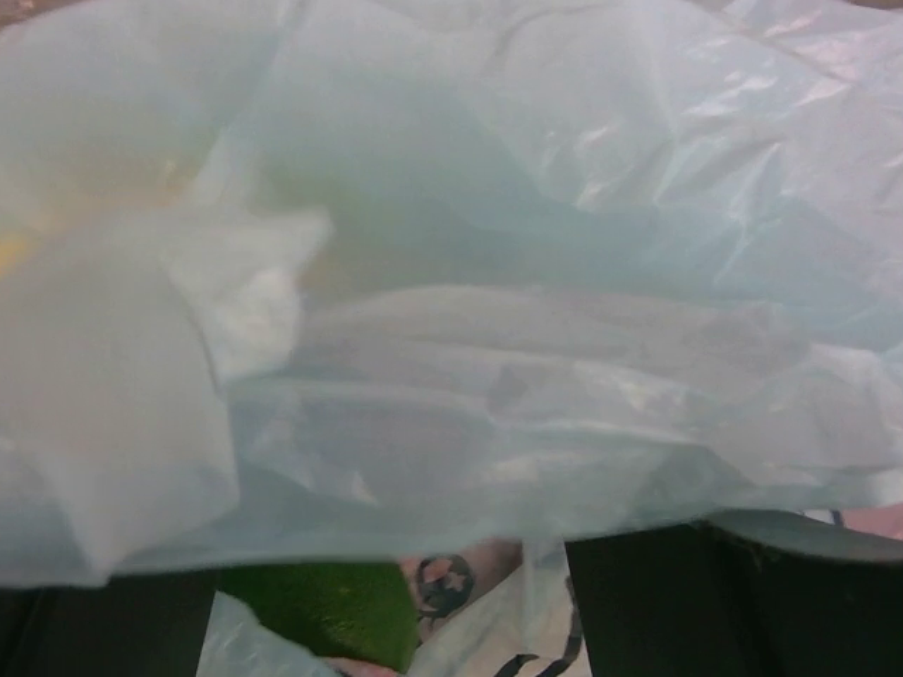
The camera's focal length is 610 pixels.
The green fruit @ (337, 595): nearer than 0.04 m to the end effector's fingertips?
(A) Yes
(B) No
B
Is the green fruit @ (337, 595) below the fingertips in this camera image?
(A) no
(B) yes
B
